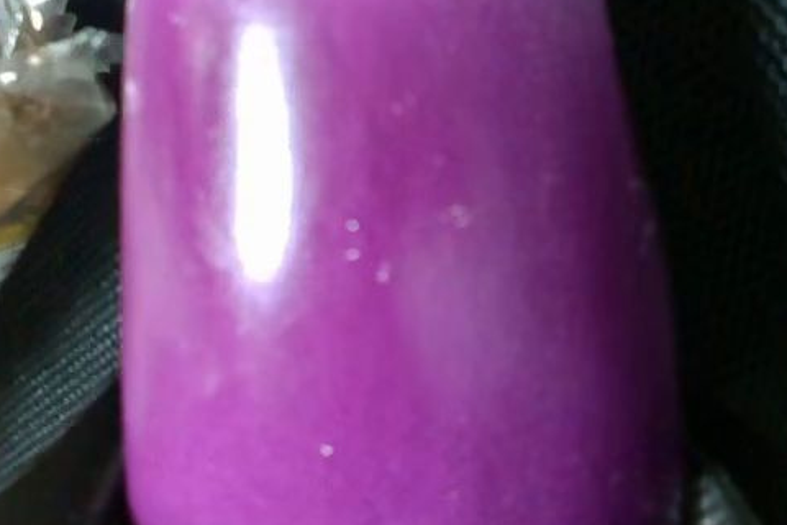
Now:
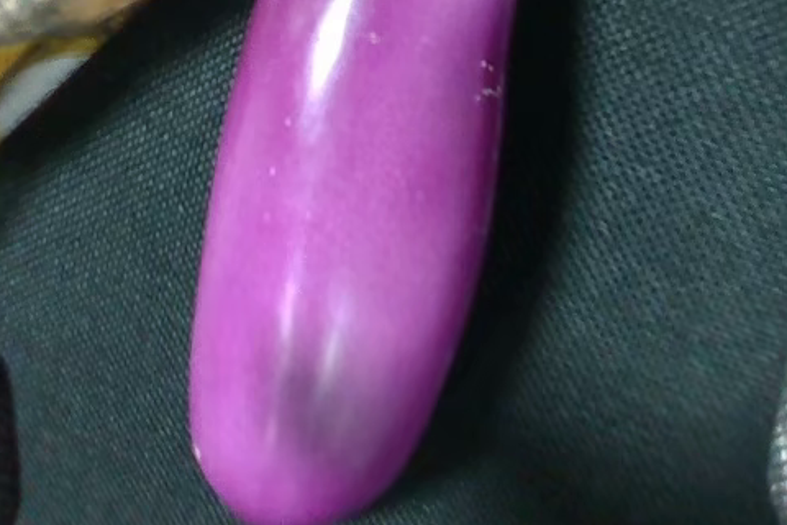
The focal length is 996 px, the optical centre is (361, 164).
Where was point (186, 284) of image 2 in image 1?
hidden
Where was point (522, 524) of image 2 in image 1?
out of view
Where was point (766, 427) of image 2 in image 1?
out of view
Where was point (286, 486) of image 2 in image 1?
out of view
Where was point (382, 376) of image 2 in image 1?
out of view
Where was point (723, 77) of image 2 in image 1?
out of view
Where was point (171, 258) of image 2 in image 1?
hidden
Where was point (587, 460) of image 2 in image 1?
out of view
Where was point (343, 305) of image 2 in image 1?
out of view
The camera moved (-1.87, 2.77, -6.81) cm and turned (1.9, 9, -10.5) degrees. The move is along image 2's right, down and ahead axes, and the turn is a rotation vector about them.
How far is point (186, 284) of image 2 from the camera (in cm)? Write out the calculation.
Same point in image 1: hidden, so can't triangulate
Estimated depth ≈ 22.1 cm
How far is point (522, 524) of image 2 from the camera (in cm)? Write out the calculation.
Same point in image 1: out of view, so can't triangulate
Estimated depth ≈ 20.7 cm
